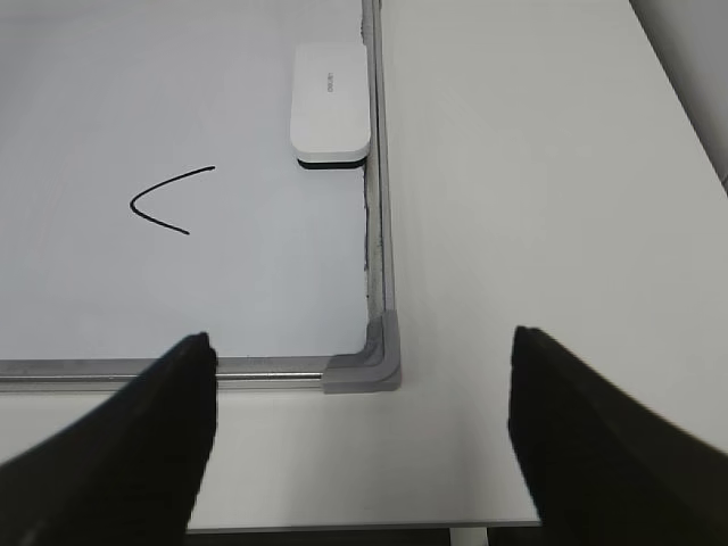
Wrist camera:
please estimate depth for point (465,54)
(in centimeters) roughly 52.3cm
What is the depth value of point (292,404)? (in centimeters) roughly 33.5cm
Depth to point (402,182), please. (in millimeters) roughly 434mm
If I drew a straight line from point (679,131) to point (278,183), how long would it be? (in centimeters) roughly 33.2cm
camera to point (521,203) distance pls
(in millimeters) roughly 422mm
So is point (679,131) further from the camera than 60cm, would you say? no
